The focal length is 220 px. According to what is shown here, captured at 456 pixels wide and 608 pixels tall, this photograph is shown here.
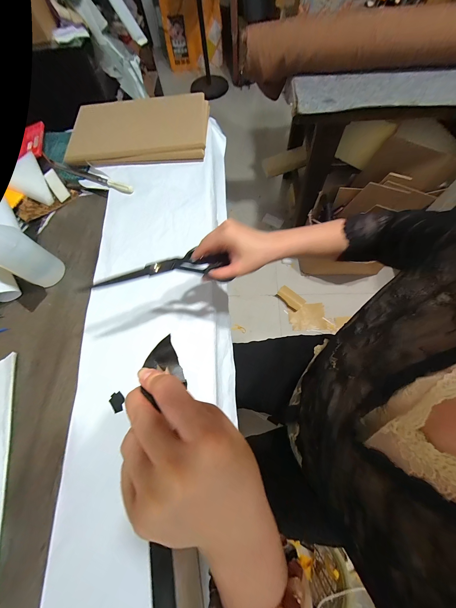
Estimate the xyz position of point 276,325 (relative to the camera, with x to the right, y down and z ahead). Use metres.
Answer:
(0.258, 0.112, 1.180)

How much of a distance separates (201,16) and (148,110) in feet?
6.197

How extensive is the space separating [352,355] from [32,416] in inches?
21.35

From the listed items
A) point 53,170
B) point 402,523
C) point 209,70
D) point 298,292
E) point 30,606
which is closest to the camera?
point 402,523

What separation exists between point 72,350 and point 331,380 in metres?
0.484

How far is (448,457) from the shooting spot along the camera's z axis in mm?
159

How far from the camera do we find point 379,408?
224 millimetres

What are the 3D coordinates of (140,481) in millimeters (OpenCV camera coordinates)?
(-51, 104, 131)

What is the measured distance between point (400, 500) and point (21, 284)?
28.09 inches

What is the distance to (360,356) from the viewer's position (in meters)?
0.258

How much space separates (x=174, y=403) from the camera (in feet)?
0.459

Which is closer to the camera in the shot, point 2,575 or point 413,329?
point 413,329

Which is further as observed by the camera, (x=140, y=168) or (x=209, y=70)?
(x=209, y=70)

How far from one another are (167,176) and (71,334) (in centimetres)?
46.8

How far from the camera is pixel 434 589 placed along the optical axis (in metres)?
0.153

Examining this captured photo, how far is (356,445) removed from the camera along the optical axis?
22.7cm

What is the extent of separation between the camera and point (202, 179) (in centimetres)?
62.7

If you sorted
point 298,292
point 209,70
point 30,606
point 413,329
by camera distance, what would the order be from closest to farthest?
point 413,329
point 30,606
point 298,292
point 209,70

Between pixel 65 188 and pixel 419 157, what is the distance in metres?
1.245

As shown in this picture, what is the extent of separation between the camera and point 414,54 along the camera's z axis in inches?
27.01

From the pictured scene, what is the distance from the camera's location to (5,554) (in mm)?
338

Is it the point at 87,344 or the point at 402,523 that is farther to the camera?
the point at 87,344

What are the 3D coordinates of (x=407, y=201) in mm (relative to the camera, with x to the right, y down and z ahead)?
(747, -426, 930)
